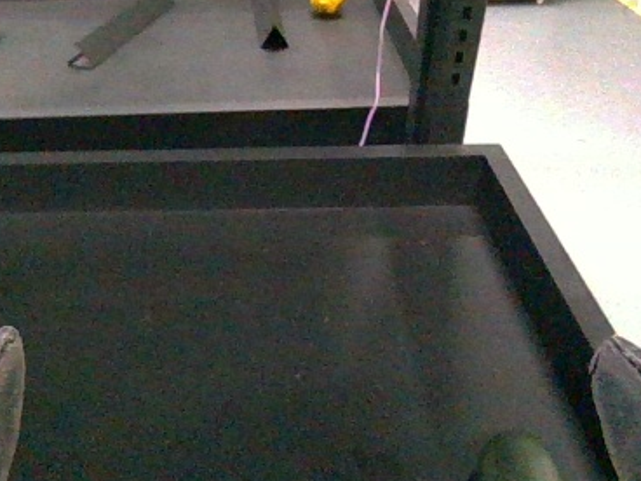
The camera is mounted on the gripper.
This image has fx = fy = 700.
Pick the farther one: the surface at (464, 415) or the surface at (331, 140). The surface at (331, 140).
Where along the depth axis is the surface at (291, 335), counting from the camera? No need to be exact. 657 mm.
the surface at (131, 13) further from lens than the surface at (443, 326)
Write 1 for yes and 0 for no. 1
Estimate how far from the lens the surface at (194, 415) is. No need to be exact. 574 mm.
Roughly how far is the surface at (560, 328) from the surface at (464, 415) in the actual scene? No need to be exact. 120 mm.
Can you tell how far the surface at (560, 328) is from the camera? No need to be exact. 631 mm.
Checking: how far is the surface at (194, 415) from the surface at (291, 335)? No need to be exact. 126 mm.
